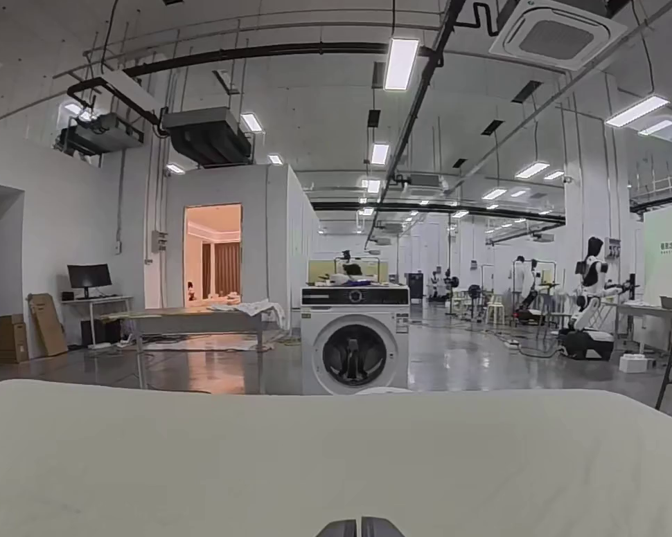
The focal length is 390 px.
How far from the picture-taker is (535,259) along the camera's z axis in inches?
311.05

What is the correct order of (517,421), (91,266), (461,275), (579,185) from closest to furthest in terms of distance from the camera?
(517,421)
(91,266)
(579,185)
(461,275)

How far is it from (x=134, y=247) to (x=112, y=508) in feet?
22.592

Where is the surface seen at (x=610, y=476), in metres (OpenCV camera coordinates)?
(0.431, 0.305, 0.449)

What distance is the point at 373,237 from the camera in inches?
330.47

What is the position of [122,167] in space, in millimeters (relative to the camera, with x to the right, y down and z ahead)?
(-3835, -1987, 6478)

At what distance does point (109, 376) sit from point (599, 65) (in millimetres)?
7687

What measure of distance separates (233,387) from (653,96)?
5.935m

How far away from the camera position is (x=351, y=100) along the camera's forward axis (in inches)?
343.89

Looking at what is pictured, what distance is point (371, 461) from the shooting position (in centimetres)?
57.5

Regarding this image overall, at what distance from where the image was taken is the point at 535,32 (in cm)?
304.3

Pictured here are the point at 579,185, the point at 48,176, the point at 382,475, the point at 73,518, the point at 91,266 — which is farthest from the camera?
the point at 579,185

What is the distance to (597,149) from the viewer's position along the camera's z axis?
6280 millimetres

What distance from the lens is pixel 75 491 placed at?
0.438 metres

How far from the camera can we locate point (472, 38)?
19.798 ft

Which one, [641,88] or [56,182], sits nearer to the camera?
[56,182]

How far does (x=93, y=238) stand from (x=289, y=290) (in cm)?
368.1

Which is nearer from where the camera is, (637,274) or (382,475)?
(382,475)

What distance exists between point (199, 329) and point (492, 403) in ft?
5.306

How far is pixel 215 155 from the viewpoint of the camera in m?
6.676

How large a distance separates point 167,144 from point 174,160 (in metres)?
0.460

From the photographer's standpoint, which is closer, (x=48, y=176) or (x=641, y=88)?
(x=48, y=176)

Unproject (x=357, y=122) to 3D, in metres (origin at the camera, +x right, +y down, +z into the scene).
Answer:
(0.457, -3.571, 9.242)
